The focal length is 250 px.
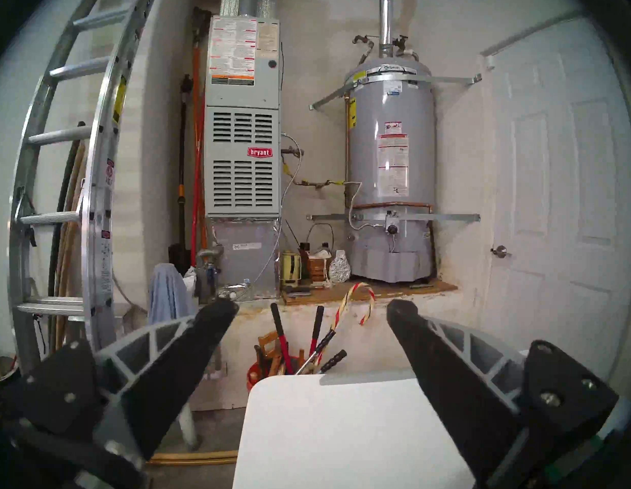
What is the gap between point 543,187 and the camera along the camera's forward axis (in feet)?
3.41

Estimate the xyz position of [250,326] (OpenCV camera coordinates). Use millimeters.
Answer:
(-319, 407, 1195)

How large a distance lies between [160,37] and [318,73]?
1.25m

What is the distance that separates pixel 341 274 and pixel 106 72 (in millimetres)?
1571

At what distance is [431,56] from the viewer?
1.67 m

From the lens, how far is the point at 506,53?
3.591 feet

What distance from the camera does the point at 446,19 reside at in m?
1.44

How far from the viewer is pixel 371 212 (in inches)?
60.67

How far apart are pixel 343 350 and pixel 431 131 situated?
4.845 feet

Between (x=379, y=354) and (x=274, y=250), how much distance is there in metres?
0.87

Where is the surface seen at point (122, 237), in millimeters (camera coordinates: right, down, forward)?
(-866, -33, 1007)

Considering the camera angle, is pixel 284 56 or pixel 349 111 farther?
pixel 284 56

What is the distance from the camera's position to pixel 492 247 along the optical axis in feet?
4.43

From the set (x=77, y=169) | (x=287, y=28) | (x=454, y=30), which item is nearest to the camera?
(x=77, y=169)

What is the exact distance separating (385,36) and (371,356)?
2194 mm

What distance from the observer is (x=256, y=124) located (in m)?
1.13

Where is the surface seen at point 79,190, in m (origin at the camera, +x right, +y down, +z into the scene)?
(-0.999, -0.233, 0.875)

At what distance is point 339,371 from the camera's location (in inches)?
54.07

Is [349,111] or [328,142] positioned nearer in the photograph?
[349,111]

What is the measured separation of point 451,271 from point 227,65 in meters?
1.79

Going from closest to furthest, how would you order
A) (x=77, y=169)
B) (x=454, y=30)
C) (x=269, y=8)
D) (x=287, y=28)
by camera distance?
(x=77, y=169) < (x=269, y=8) < (x=454, y=30) < (x=287, y=28)

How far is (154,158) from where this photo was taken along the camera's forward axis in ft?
3.82
